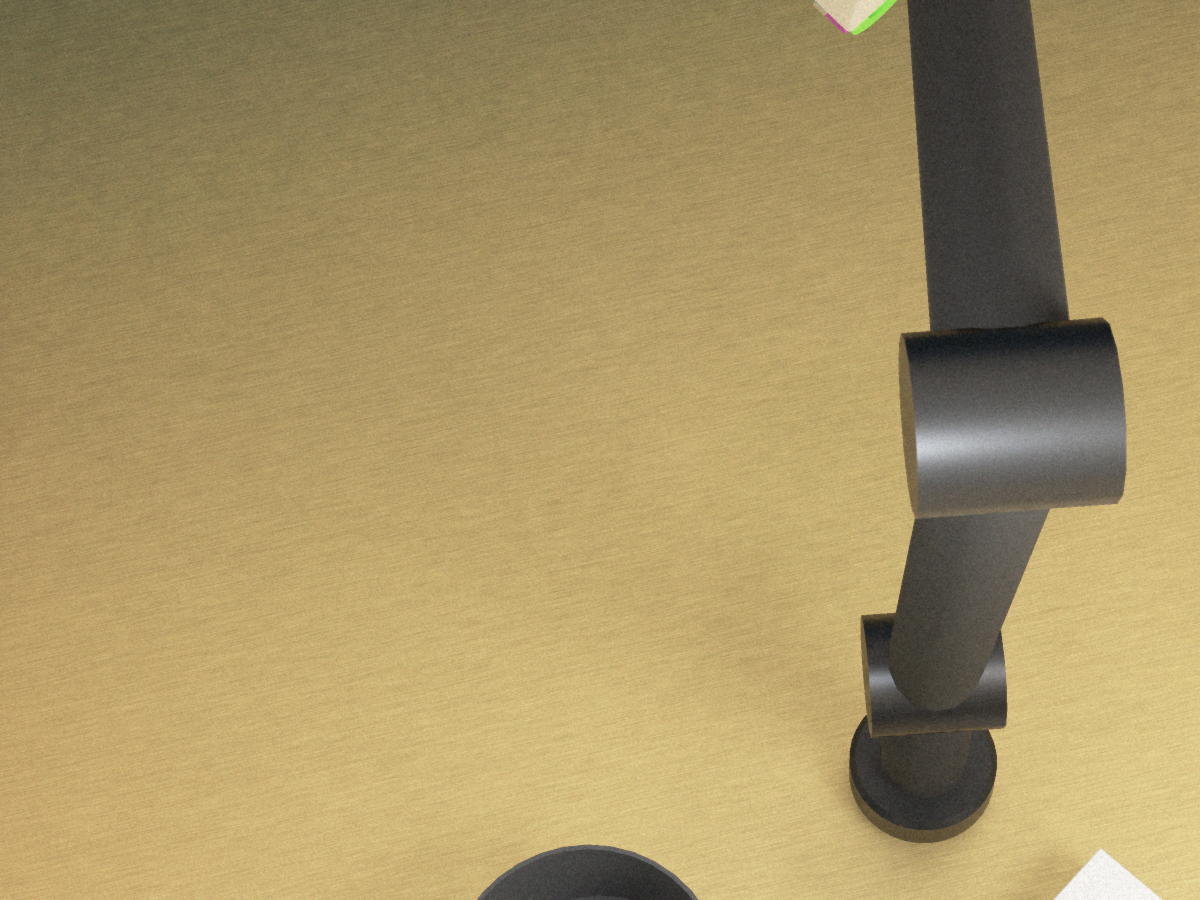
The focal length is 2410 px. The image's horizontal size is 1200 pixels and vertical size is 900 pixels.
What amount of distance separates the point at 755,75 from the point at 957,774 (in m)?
0.606

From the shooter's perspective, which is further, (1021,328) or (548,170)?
(548,170)

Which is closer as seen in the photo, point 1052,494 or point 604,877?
point 1052,494

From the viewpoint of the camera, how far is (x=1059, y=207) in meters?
1.796

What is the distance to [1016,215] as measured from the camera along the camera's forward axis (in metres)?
0.987

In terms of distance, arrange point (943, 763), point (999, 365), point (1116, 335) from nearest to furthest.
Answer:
point (999, 365) < point (943, 763) < point (1116, 335)

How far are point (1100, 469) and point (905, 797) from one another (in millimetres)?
679

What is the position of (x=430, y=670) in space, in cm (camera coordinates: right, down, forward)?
(-11.7, 15.2, 166.8)

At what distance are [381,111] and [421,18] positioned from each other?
0.093m

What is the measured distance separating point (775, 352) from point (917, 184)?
17.9 cm

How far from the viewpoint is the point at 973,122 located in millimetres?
1026

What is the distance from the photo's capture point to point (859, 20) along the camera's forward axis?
1.387 meters

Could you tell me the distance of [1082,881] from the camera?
4.964 ft

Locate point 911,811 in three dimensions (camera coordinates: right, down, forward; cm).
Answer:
(20.1, 23.3, 155.8)

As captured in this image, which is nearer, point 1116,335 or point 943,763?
point 943,763

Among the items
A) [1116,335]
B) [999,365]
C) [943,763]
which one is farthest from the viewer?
[1116,335]

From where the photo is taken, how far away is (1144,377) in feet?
5.663

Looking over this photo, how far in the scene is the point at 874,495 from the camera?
1.701 metres

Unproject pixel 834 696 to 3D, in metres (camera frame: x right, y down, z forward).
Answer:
(0.159, 0.167, 1.635)

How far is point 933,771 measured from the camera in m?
1.515

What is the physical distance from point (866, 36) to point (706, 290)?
258 millimetres

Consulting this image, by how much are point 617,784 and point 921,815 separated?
20.6 centimetres

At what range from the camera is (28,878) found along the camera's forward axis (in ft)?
5.327
